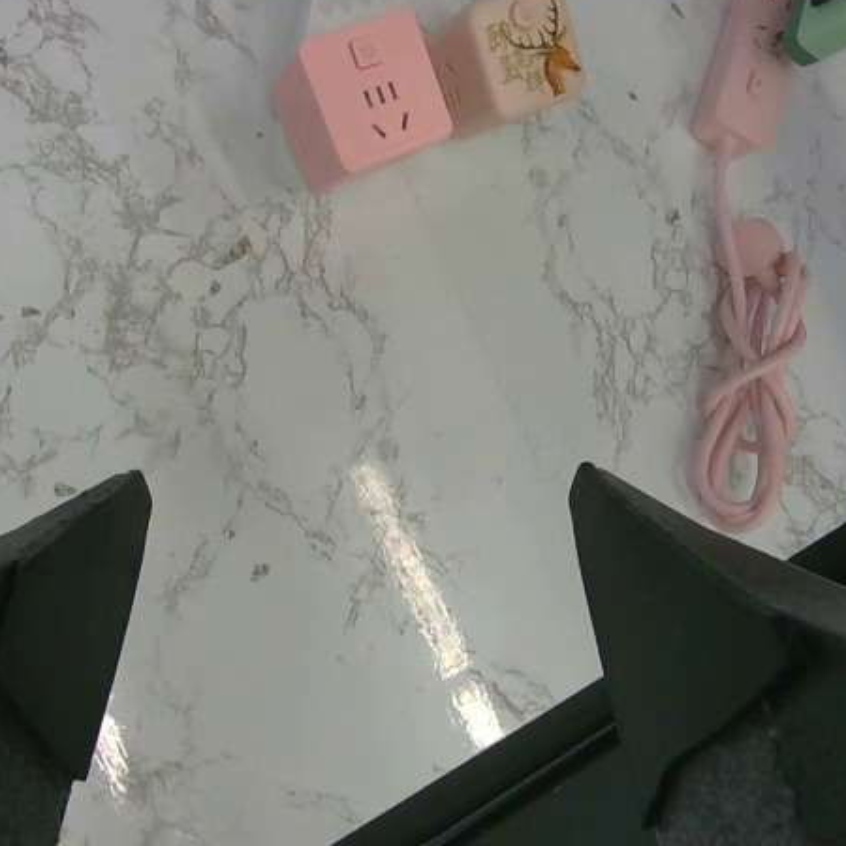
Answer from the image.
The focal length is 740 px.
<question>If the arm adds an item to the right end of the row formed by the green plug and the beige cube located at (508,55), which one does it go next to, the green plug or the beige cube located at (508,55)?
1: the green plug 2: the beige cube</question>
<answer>1</answer>
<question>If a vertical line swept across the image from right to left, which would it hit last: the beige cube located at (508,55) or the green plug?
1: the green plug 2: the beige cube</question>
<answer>2</answer>
